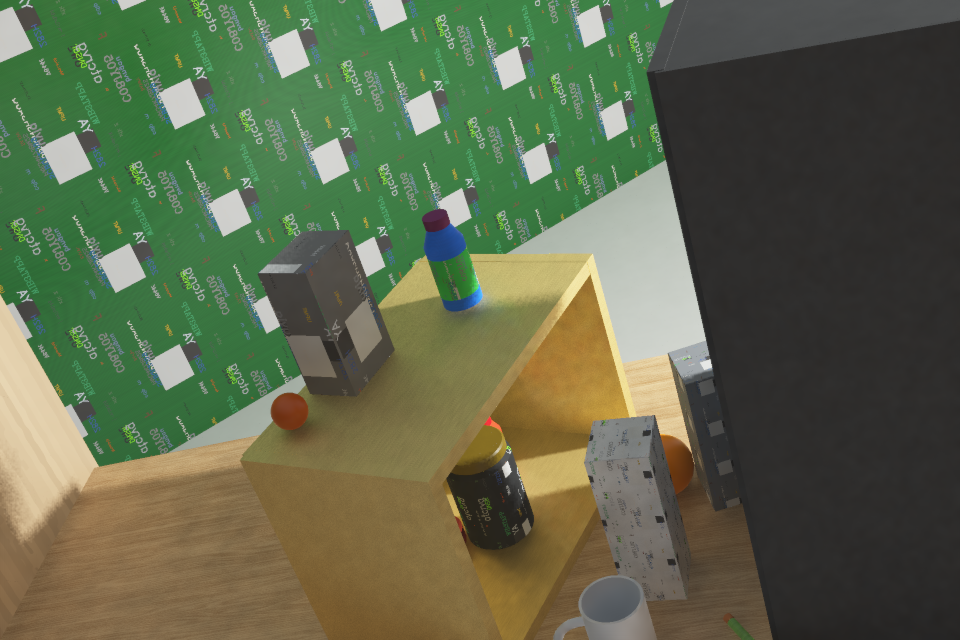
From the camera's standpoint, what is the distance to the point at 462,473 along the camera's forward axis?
52.73 inches

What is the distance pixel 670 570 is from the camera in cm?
125.1

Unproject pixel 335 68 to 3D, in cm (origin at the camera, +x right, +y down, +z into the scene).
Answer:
(-40.6, -70.6, 327.9)

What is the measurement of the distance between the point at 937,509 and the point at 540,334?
446 mm

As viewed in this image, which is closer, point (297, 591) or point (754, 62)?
point (754, 62)

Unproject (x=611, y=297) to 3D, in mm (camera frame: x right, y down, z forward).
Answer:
(380, -65, 3375)

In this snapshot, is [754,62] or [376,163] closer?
[754,62]

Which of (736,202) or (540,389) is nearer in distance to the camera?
(736,202)

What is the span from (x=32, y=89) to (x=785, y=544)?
2371 mm

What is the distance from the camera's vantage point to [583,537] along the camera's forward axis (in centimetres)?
138.4

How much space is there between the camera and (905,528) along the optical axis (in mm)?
1052

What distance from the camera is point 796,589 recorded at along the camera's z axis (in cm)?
112.9

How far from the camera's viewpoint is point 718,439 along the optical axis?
1322mm

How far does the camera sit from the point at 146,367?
3.234 meters

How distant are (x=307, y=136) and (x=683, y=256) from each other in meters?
1.149

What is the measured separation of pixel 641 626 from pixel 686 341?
1.955 meters

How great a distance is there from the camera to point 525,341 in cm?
126.2

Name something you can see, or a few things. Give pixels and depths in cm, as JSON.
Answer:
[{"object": "jar", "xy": [491, 492], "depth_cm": 134.8}, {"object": "ball", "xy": [289, 411], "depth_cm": 122.0}]
